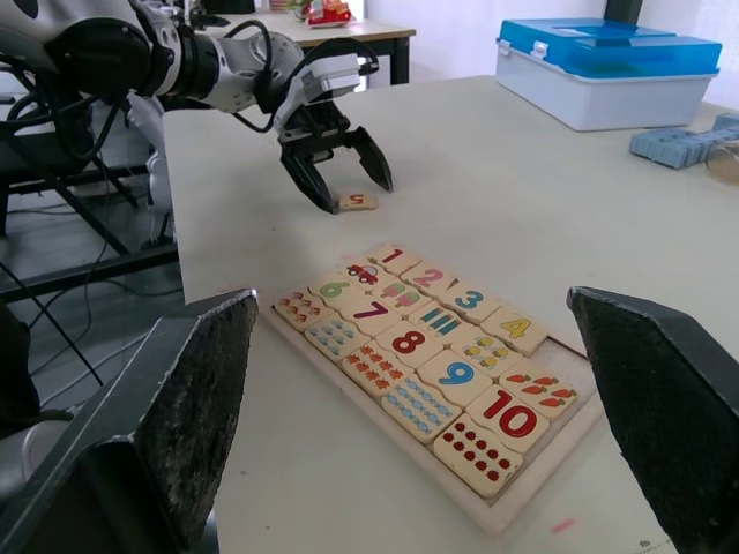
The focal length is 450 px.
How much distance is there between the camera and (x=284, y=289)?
0.331 m

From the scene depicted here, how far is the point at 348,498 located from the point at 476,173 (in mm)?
370

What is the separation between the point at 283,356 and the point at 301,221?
17.0cm

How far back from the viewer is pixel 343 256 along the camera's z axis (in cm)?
36.3

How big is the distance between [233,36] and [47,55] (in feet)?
0.585

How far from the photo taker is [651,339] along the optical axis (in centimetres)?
7.3

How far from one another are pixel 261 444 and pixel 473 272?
7.59 inches

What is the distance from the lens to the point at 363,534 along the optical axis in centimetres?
18.9

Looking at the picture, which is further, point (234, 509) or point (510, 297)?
point (510, 297)

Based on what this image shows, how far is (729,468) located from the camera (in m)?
0.058

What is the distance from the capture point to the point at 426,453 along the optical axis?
0.217 m

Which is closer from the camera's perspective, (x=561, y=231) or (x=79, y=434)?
(x=79, y=434)

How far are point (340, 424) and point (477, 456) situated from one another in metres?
0.071

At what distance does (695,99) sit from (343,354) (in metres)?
0.584

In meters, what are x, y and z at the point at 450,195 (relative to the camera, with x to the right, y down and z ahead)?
(0.080, -0.079, 0.440)

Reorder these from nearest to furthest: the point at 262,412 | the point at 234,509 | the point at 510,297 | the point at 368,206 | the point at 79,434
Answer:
the point at 79,434
the point at 234,509
the point at 262,412
the point at 510,297
the point at 368,206

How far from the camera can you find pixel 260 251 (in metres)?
0.376

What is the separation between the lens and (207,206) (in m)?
0.449

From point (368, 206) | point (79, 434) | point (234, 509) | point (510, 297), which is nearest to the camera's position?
point (79, 434)

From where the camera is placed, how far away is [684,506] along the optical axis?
0.066 m

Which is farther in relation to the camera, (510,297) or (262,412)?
(510,297)

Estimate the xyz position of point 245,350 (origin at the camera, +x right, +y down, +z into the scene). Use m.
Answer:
(-0.026, 0.016, 0.096)

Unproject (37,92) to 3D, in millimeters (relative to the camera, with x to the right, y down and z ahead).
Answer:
(-251, -140, 335)
